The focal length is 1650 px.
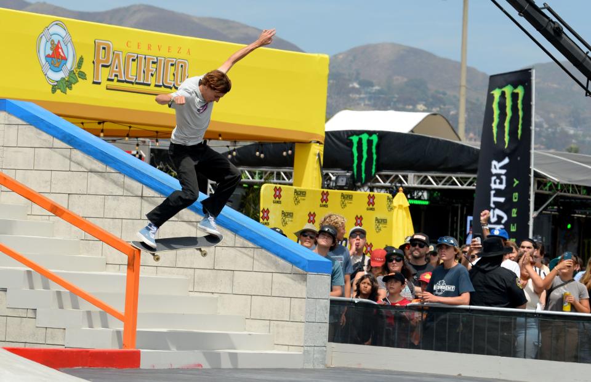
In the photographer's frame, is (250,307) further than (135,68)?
No

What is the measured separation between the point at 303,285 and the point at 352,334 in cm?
105

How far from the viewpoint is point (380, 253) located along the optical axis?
766 inches

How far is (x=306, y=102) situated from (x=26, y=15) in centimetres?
716

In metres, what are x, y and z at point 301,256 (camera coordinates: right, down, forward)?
(0.06, 0.63, 15.77)

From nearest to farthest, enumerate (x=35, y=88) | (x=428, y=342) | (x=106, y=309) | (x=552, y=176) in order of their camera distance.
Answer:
1. (x=106, y=309)
2. (x=428, y=342)
3. (x=35, y=88)
4. (x=552, y=176)

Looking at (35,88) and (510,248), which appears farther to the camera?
(35,88)

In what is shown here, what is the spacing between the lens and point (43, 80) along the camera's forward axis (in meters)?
29.5

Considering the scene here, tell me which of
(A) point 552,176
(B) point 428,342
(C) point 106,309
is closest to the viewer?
(C) point 106,309

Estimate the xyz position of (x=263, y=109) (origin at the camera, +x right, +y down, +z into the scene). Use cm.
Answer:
(-64, -165, 3347)

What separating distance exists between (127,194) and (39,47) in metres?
12.8

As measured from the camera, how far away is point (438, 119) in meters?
68.5

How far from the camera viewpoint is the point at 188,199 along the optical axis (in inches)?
562

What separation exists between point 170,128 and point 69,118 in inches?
103

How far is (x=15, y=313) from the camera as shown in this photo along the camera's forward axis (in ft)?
48.3

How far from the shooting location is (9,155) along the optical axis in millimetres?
17819

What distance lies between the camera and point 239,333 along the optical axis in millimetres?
15609

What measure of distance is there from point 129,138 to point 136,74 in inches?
246

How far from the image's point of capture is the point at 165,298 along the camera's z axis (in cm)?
1567

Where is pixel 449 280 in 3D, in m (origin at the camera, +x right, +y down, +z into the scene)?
(1.52, 0.88, 16.25)

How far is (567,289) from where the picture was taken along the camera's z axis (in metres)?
17.1

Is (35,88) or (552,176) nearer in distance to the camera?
(35,88)

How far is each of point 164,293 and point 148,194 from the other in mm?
1220
